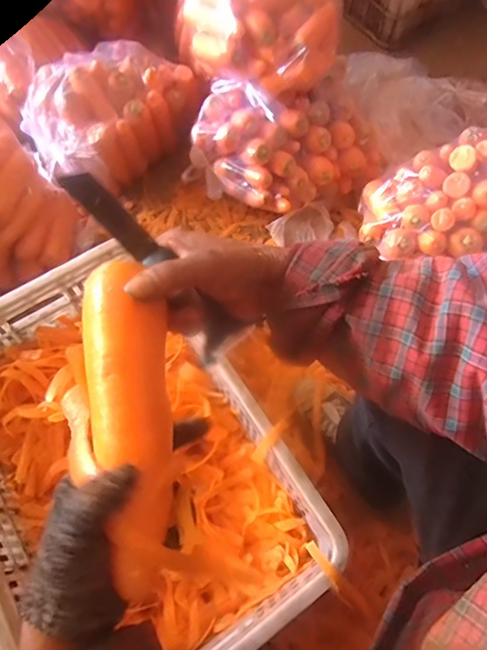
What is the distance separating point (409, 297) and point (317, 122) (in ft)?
2.22

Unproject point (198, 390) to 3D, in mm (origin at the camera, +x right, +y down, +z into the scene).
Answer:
(-62, 91, 645)

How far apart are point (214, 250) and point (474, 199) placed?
61.2cm

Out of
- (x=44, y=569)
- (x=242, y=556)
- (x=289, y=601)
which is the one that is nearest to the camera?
(x=44, y=569)

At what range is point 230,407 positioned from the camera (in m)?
0.64

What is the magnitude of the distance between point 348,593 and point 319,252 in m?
0.55

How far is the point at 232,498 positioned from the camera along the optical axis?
63.8 cm

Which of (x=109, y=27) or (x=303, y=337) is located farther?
(x=109, y=27)

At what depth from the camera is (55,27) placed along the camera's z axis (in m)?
0.99

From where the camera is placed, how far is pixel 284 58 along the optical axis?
2.562 feet

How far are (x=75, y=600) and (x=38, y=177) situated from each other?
2.306 ft

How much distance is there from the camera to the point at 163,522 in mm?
282

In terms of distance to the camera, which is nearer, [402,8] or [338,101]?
[338,101]

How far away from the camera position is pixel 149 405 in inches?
11.45

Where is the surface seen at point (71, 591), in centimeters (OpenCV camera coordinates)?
(-9.2, 14.2, 24.7)

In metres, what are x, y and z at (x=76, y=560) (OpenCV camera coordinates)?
(-0.089, 0.126, 0.246)

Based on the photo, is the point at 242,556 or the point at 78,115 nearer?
the point at 242,556

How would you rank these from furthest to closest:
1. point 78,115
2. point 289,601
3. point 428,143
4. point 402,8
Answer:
point 402,8
point 428,143
point 78,115
point 289,601

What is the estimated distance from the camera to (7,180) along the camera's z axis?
0.73 m

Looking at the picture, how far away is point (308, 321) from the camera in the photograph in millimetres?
325

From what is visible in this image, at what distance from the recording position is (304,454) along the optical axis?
77.8 cm

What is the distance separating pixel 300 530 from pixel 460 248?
1.685 ft

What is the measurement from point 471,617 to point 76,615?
20.6 cm
